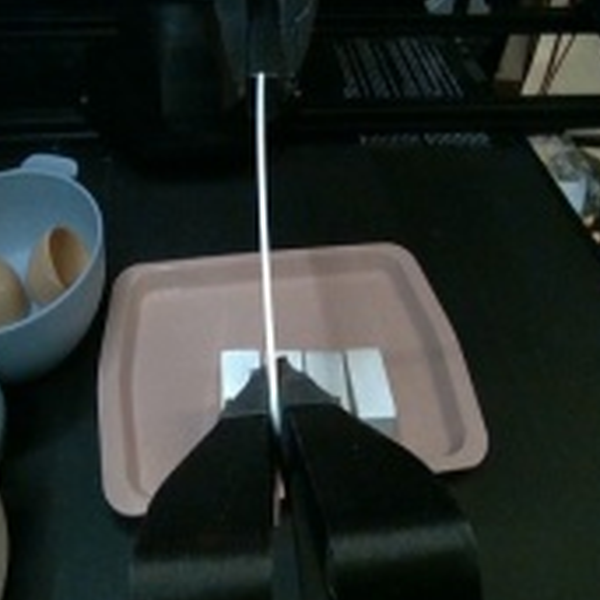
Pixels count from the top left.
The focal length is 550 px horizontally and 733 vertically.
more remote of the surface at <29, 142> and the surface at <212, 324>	surface at <29, 142>
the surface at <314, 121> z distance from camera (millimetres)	517
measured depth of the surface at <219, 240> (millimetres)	420
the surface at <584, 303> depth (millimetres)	419
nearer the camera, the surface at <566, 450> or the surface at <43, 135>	surface at <566, 450>
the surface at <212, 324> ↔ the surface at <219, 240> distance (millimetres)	73
